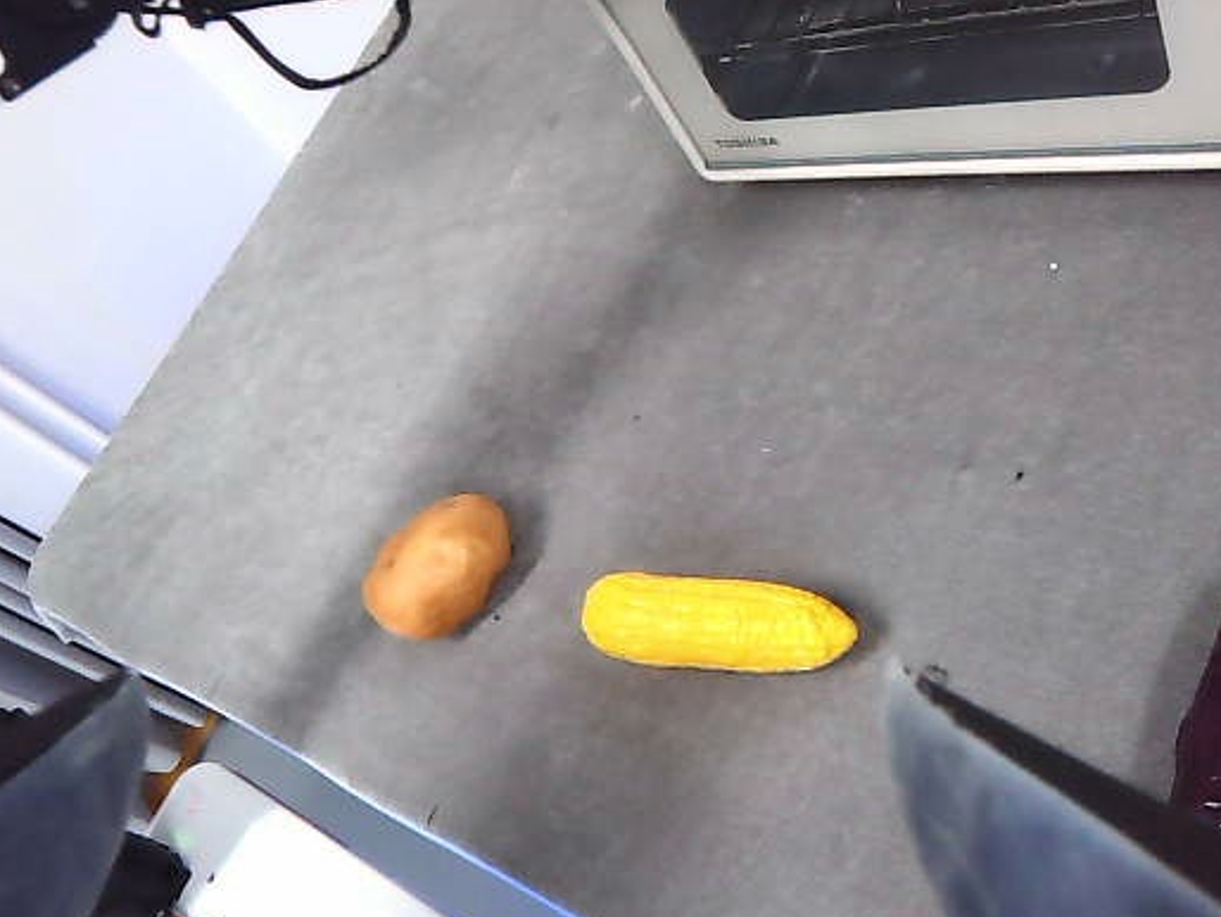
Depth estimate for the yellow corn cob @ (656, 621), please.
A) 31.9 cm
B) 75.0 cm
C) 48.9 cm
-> C) 48.9 cm
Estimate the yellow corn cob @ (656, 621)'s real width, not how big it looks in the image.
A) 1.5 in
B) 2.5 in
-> A) 1.5 in
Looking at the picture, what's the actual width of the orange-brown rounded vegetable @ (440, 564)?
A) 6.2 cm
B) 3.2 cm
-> A) 6.2 cm
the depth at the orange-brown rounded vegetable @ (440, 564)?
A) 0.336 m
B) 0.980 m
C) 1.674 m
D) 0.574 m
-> D) 0.574 m
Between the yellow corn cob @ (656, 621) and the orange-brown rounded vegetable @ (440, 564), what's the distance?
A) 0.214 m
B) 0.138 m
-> B) 0.138 m
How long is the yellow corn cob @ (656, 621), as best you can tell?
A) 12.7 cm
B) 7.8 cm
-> A) 12.7 cm
